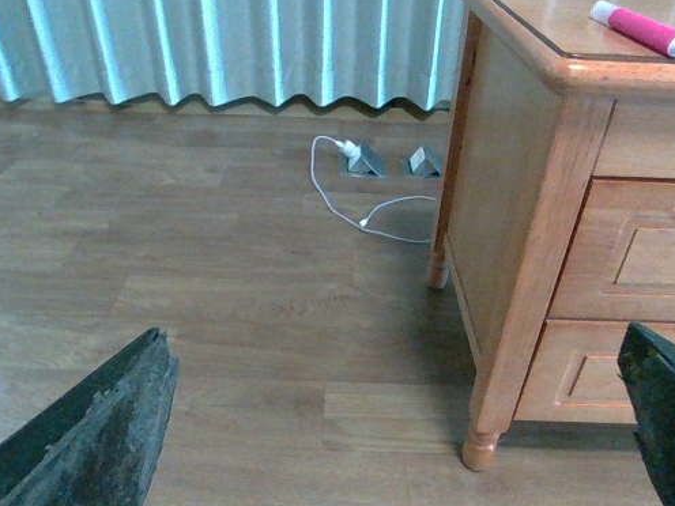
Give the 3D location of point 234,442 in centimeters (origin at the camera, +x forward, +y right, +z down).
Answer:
(71.1, -13.4, 24.7)

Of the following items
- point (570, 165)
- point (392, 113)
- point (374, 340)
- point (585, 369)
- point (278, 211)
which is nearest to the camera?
point (570, 165)

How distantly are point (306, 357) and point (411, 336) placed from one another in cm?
17.4

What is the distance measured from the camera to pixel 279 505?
2.105ft

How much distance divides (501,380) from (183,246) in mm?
704

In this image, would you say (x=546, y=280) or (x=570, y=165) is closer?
(x=570, y=165)

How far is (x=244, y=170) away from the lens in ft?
4.42

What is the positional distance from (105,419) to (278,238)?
1032 millimetres

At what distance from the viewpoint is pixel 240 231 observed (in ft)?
3.67

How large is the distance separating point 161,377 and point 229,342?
2.596 feet

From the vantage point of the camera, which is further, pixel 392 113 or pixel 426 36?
pixel 392 113

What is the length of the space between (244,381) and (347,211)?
514 millimetres

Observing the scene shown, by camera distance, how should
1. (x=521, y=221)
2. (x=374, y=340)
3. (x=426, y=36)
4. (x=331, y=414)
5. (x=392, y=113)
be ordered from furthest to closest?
(x=392, y=113)
(x=426, y=36)
(x=374, y=340)
(x=331, y=414)
(x=521, y=221)

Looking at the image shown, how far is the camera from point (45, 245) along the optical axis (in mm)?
1061

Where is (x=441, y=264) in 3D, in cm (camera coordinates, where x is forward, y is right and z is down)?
(95.2, 18.2, 2.0)

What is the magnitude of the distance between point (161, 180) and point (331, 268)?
0.53m

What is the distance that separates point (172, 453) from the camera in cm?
69.5

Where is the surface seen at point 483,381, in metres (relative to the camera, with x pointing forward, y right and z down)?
(0.595, 0.160, 0.140)

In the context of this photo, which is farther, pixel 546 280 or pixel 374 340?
pixel 374 340

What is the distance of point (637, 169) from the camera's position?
42.3 cm

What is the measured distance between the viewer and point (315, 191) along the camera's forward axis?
1.27 metres

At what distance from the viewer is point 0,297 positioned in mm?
936

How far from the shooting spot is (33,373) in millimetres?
800
